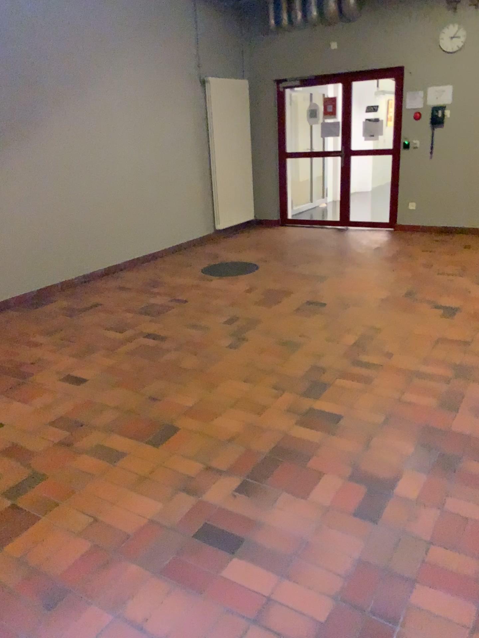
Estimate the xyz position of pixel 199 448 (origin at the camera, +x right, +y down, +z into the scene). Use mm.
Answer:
(-194, 683, 2641)

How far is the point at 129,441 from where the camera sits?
2.73 m

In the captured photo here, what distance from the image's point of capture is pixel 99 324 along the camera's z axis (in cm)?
446

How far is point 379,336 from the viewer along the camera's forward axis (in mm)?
3893

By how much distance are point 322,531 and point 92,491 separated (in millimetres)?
1026

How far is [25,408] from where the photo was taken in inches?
123

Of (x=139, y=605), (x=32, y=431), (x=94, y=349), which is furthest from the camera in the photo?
(x=94, y=349)

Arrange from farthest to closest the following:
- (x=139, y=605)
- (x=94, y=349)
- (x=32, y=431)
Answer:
(x=94, y=349), (x=32, y=431), (x=139, y=605)

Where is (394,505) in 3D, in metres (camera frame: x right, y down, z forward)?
(0.64, 0.80, 2.18)

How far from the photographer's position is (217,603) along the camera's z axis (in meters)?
1.77

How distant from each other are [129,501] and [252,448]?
65 centimetres

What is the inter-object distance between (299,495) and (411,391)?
1160mm

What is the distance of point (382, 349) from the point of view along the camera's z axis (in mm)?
3682

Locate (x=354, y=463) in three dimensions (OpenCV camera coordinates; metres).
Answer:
(0.54, 0.71, 2.46)

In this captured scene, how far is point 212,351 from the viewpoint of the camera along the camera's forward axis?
3801 mm

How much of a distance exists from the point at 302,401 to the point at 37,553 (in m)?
1.59

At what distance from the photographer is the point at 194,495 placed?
230cm

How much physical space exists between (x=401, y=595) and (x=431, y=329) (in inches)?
99.1

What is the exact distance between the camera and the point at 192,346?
3904mm

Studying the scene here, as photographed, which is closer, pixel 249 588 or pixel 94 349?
pixel 249 588

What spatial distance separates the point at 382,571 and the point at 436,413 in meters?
1.18

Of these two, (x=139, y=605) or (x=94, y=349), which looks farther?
(x=94, y=349)

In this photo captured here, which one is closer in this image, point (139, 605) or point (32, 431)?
point (139, 605)
